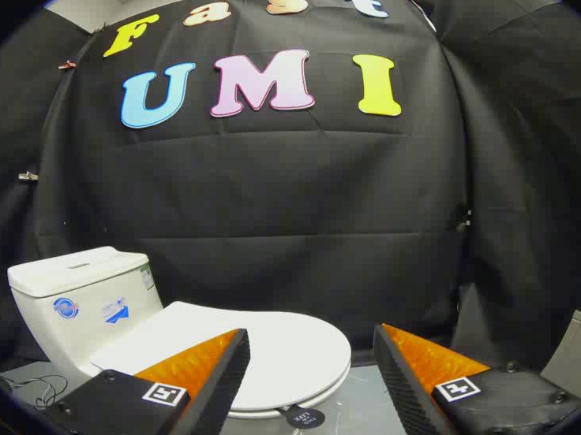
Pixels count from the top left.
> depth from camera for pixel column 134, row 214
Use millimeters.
806
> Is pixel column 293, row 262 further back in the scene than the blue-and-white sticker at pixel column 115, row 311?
Yes.
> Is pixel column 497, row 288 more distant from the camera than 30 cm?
Yes.
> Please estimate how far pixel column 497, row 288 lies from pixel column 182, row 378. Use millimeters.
954
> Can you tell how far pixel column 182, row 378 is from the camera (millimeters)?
81
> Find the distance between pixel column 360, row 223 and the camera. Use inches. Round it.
32
